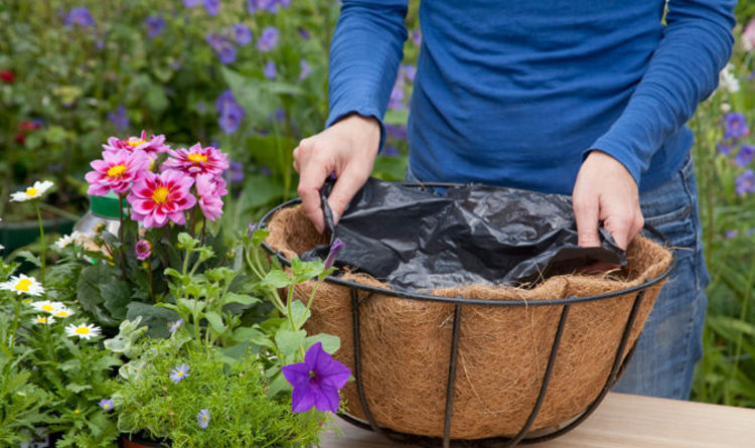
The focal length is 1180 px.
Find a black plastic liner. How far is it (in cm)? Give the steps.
Pixel: (461, 236)
Opposite edges: (304, 254), (624, 254)
Size in pixels = 624 - 304 = 320 px
Physical size ≈ 31.0 cm
Depth = focal length · physical size / size in pixels = 1180 · 31.0 / 320 = 114.3 cm
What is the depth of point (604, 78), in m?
1.222
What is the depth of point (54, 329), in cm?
98.9
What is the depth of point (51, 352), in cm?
96.4
